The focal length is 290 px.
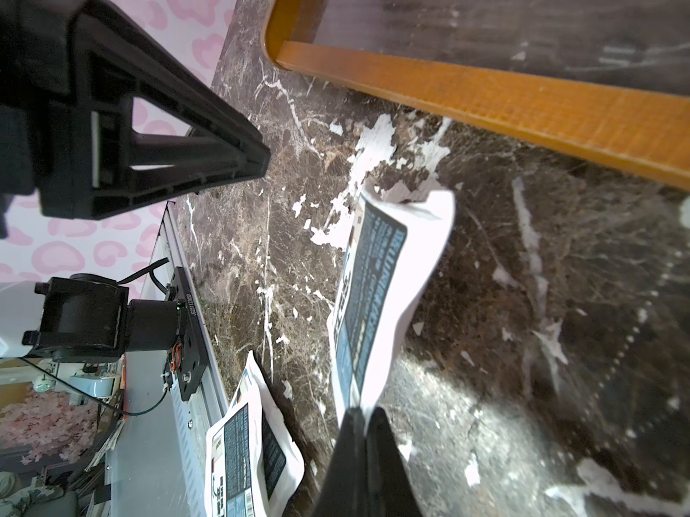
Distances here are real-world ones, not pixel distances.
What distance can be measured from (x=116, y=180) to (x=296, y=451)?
18.0 centimetres

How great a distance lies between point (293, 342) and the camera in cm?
23.7

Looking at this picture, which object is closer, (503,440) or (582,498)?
(582,498)

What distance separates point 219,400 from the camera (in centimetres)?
32.1

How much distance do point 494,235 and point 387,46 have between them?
0.155m

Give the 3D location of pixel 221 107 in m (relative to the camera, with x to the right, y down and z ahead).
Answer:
(-0.054, -0.062, 0.130)

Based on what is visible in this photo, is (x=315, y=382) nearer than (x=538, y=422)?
No

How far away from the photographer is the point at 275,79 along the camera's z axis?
0.336 m

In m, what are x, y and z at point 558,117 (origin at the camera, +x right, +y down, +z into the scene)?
(0.076, -0.047, 0.098)

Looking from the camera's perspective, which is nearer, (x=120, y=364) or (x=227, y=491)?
(x=227, y=491)

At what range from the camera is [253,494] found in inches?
7.68

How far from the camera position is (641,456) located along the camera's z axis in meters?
0.088

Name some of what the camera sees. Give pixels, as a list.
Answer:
- grey-blue pouch (374, 291)

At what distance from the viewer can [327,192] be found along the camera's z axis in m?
0.233

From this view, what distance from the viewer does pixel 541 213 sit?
0.118 metres

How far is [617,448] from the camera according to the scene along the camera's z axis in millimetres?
92

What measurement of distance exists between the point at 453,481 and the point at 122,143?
7.46 inches

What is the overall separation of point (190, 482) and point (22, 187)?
35.6 cm
